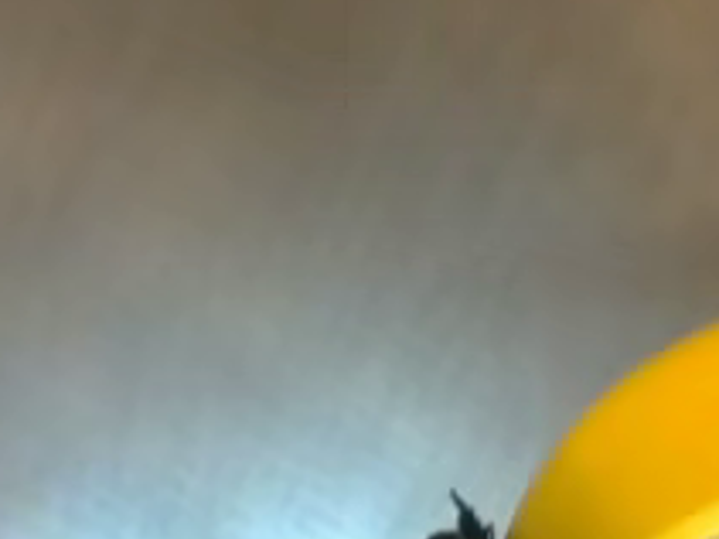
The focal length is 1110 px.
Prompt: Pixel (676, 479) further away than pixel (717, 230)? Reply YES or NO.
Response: NO

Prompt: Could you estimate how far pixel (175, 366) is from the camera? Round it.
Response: It's 0.22 m away.

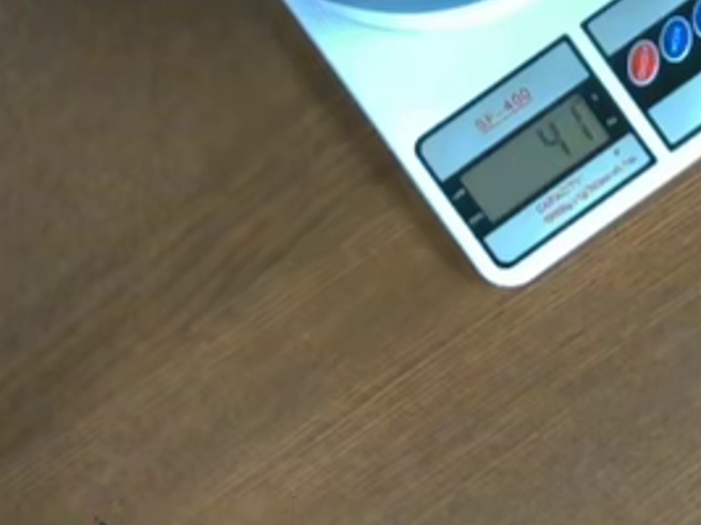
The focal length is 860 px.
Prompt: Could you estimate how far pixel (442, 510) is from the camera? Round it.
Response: It's 0.31 m away.

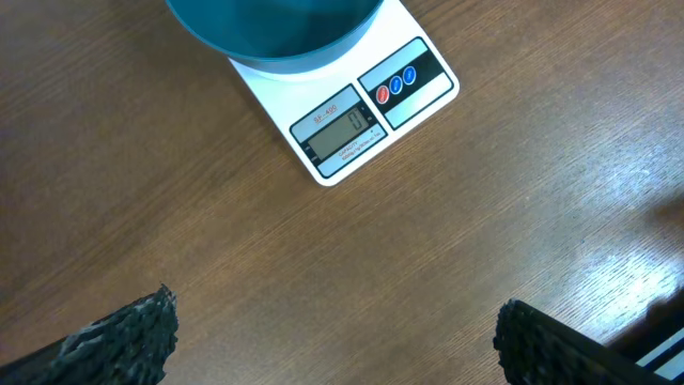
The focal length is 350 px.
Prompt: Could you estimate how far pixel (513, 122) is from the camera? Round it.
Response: It's 0.31 m away.

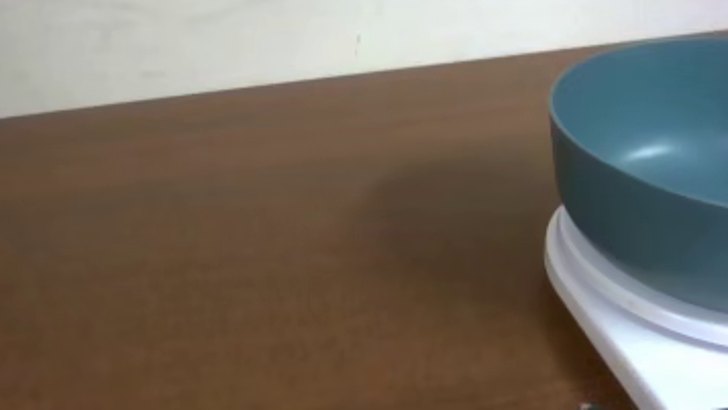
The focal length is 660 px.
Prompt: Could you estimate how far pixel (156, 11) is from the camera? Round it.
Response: It's 0.55 m away.

